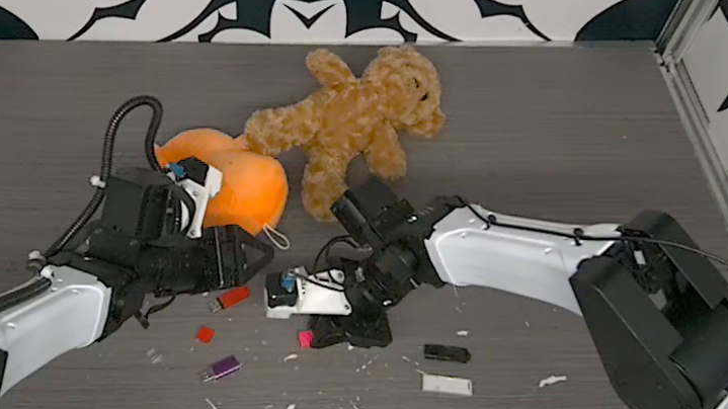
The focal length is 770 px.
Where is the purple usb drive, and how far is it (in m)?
(224, 370), 0.898 m
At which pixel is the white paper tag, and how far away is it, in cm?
(449, 386), 88.4 cm
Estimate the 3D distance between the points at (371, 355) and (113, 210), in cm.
37.9
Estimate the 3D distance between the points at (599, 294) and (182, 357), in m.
0.53
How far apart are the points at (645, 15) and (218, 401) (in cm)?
90.1
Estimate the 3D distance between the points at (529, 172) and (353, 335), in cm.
41.6
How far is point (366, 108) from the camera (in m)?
1.06
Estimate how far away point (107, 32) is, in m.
1.25
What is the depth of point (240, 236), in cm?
82.7
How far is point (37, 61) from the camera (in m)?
1.25
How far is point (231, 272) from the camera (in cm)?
80.6
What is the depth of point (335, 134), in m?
1.04
